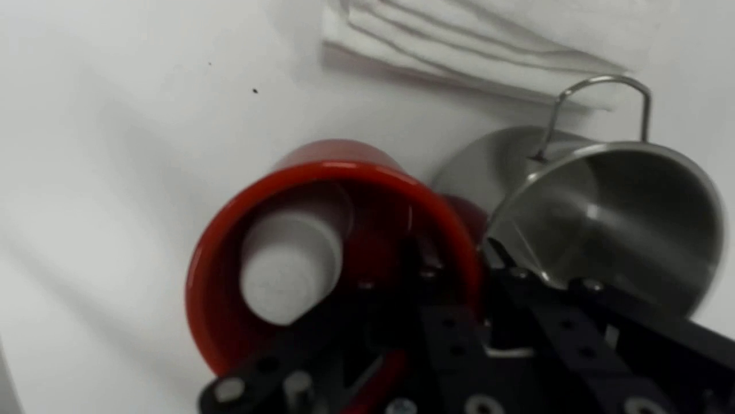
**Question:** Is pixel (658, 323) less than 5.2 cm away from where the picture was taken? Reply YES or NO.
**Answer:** NO

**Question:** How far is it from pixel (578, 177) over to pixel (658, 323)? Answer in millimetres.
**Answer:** Roughly 111 mm.

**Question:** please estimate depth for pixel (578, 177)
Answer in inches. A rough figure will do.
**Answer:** The camera is 8 in from pixel (578, 177).

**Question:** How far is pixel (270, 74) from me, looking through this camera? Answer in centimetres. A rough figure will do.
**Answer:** It's 19 cm away.

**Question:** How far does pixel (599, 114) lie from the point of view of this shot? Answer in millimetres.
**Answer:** It's about 209 mm away.

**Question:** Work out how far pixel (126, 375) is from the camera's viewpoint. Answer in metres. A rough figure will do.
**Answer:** It's about 0.23 m away.

